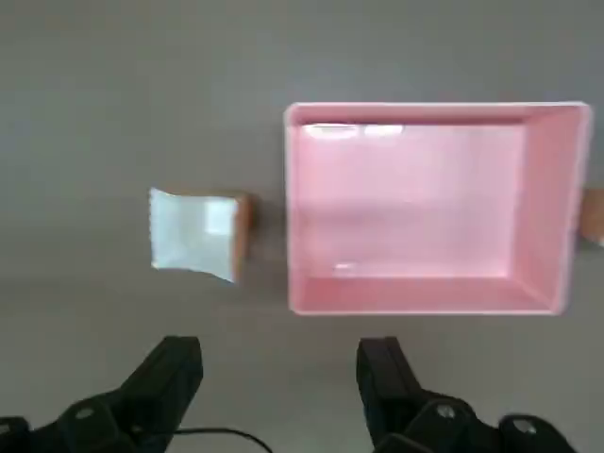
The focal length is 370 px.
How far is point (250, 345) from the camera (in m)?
0.55
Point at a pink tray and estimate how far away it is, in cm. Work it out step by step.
Location: (552, 212)
Edge pixels: (287, 209), (578, 208)
Size in pixels = √((578 - 287)² + (209 - 208)²) = 291 px
Actual size ≈ 32.4 cm
Distance from the camera = focal length × actual size / size in pixels = 370 × 32.4 / 291 = 41.2 cm
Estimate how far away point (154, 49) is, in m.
0.47
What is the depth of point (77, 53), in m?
0.47
